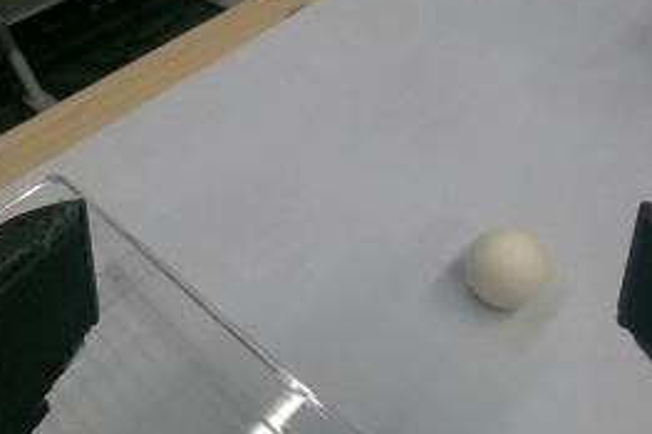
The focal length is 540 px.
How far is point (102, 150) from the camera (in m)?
0.409
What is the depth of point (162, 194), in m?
0.369
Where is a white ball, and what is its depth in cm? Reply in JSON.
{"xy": [504, 264], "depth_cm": 25.9}
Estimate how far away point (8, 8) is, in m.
1.574
